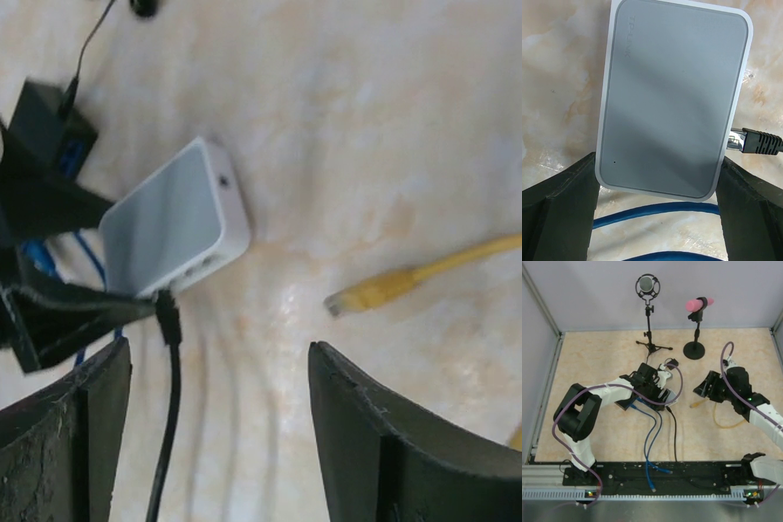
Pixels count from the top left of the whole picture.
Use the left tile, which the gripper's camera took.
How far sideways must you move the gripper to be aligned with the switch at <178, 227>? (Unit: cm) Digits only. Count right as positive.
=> -2.7
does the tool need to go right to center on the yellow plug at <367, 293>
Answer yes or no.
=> Yes
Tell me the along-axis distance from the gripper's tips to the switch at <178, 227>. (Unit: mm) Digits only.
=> 133
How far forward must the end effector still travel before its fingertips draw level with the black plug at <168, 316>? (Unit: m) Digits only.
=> 0.098
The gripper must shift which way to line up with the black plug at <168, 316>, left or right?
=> left
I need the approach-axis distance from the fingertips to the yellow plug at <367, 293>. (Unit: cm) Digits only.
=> 7.7
